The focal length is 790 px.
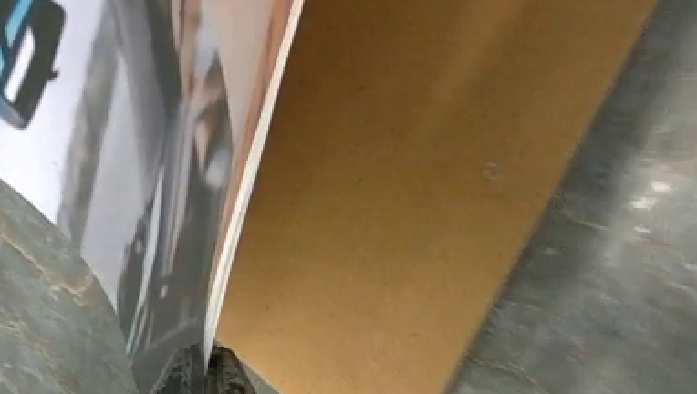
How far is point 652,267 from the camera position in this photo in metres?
0.179

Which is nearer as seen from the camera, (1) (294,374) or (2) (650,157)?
(2) (650,157)

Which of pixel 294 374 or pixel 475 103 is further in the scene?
pixel 294 374

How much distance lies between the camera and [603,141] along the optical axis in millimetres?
185

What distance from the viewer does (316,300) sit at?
0.742 ft

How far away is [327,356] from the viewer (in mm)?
224

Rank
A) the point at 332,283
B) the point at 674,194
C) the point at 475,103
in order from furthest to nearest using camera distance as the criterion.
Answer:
the point at 332,283, the point at 475,103, the point at 674,194

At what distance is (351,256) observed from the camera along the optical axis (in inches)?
8.63

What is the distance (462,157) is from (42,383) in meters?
0.205

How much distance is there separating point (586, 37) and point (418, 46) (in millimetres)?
40

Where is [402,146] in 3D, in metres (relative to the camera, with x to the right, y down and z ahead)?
(0.013, -0.012, 0.210)

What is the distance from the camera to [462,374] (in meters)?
0.204

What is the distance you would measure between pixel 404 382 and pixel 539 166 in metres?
0.065

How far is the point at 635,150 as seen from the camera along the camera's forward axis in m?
0.181

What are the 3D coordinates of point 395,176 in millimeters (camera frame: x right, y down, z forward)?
(11, -5, 211)

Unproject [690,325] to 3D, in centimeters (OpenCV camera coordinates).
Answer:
(7.0, 2.7, 17.6)

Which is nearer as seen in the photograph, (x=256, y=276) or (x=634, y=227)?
(x=634, y=227)

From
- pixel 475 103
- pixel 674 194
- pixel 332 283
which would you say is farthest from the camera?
pixel 332 283

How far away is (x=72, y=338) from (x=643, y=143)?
215mm

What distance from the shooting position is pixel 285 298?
232 millimetres

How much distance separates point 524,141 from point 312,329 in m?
0.078

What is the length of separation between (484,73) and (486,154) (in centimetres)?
1.9

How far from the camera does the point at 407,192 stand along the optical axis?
0.210 meters
